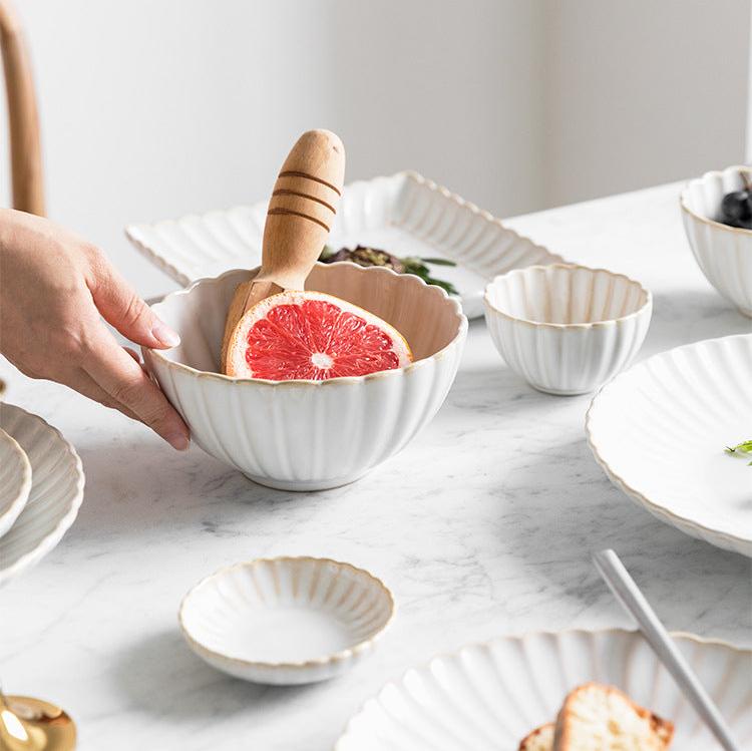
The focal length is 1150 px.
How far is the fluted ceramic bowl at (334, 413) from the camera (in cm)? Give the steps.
Edge pixels: (140, 352), (462, 352)
Real size ≈ 21.1 cm
Apparent size = 462 - 140 = 322 px
Depth = focal length × real size / apparent size = 1150 × 21.1 / 322 = 75.4 cm
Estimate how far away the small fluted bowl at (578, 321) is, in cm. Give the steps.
Edge pixels: (485, 318), (651, 318)
Real size ≈ 13.7 cm
Apparent size = 651 - 485 = 166 px
Depth = focal length × real size / apparent size = 1150 × 13.7 / 166 = 94.9 cm
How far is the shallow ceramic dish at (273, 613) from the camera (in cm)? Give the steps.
Edge pixels: (179, 615), (393, 615)
Real size ≈ 12.1 cm
Apparent size = 393 - 179 = 214 px
Depth = focal length × real size / apparent size = 1150 × 12.1 / 214 = 65.0 cm
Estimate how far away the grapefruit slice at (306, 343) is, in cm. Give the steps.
Edge pixels: (227, 351), (410, 351)
Real size ≈ 12.9 cm
Apparent size = 410 - 227 = 183 px
Depth = focal length × real size / apparent size = 1150 × 12.9 / 183 = 81.1 cm
